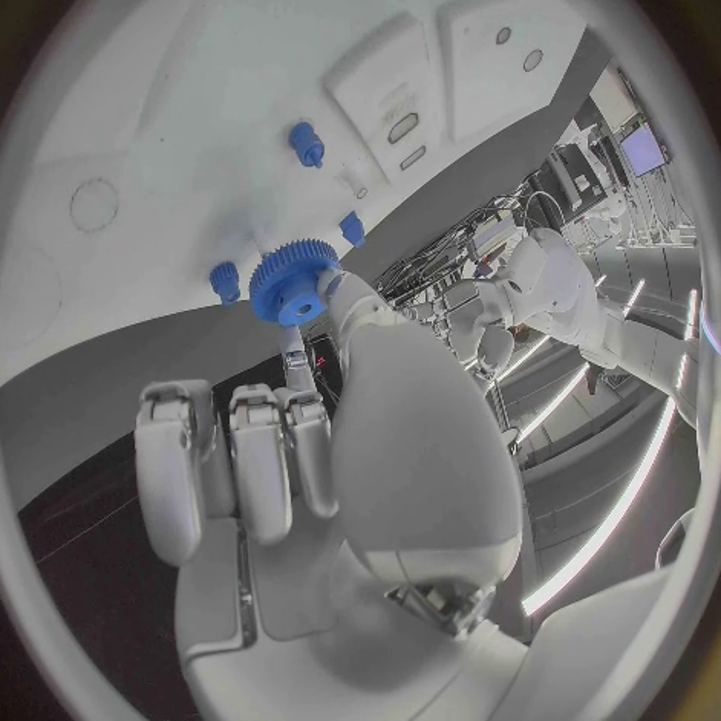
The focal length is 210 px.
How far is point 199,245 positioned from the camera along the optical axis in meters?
0.095

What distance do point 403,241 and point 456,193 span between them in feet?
0.393

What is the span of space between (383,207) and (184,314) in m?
0.213

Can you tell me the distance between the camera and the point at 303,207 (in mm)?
134

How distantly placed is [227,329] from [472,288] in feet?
0.999

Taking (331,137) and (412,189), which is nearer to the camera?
(331,137)

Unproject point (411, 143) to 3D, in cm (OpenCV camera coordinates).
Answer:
(3.8, -12.6, 11.6)

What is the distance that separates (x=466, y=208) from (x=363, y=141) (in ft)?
1.283

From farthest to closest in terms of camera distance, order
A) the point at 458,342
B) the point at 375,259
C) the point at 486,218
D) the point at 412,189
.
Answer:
1. the point at 486,218
2. the point at 375,259
3. the point at 458,342
4. the point at 412,189

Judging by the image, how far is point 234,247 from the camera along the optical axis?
0.120 metres

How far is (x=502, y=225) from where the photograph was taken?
0.617m

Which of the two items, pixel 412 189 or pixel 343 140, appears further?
pixel 412 189

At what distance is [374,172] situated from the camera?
14.0cm

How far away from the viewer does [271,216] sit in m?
0.121

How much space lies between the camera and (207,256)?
0.350 ft

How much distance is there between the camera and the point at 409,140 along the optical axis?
11.2 cm

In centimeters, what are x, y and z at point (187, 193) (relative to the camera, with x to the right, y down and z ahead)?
(-8.1, -6.4, 6.4)
